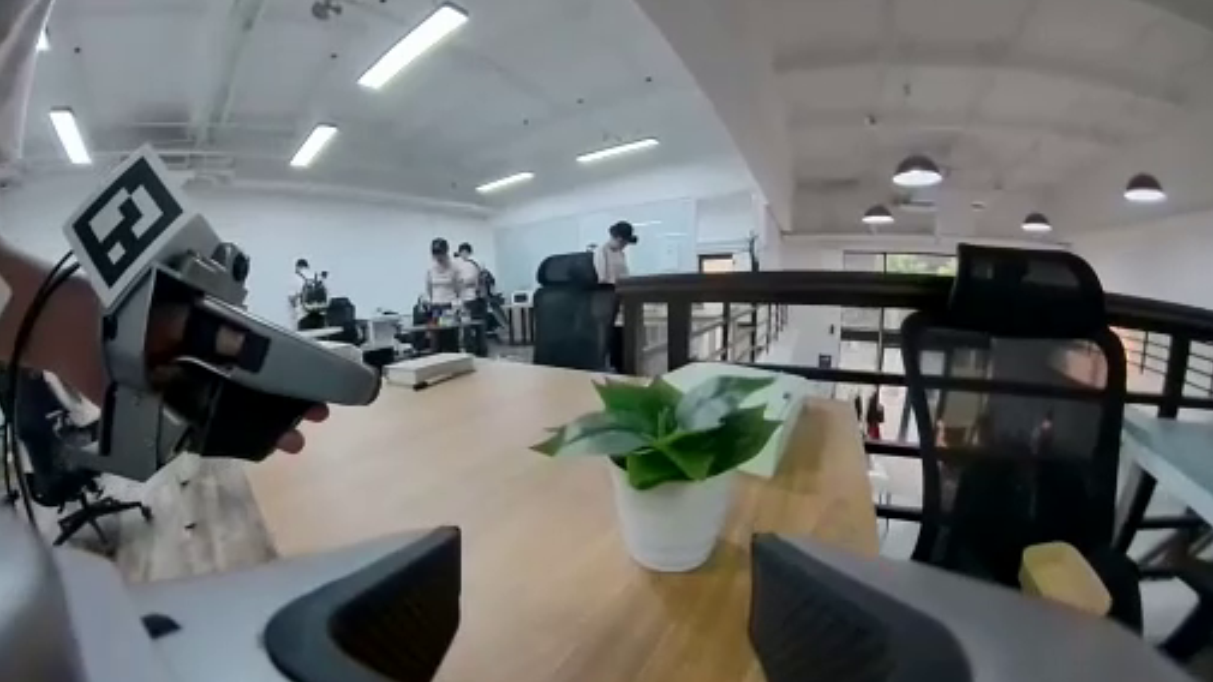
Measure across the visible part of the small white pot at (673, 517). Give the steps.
Real span ≈ 8.3 cm
Edges: (617, 517), (723, 523)
Span in the image = √((723 − 617)² + (523 − 517)²) = 106 px
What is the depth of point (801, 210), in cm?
590.2
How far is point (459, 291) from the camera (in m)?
3.65
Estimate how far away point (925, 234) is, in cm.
486.2
